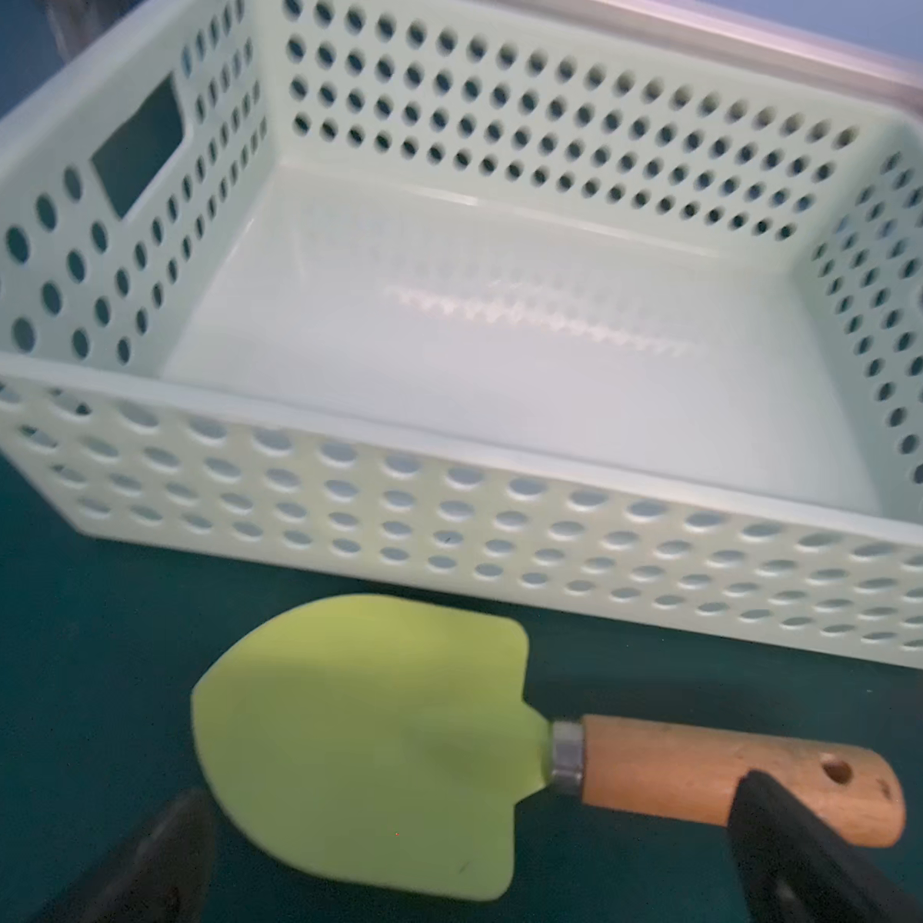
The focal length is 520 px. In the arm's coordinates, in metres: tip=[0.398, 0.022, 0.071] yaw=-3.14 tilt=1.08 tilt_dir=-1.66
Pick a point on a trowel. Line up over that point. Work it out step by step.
Trowel: at (374, 743)
Spot straight below the gripper: (432, 809)
Offset right in the image ≈ -0.017 m
Offset up in the image ≈ 0.015 m
Image right, in the arm's axes = (cos(yaw), sin(yaw)) = (cos(-3.14), sin(-3.14)) = (-1.000, -0.002)
Image up, in the arm's axes = (-sin(yaw), cos(yaw)) = (0.002, -1.000)
Move = offset right × image right + offset up × image up = -0.017 × (-1.000, -0.002) + 0.015 × (0.002, -1.000) = (0.017, -0.015) m
Target = tip + move = (0.398, 0.022) + (0.017, -0.015) = (0.415, 0.007) m
Distance to move = √(0.017² + (-0.015)²) = 0.023 m
Lined up to begin with (within 0.02 m)? 0.023 ≥ 0.02, so no
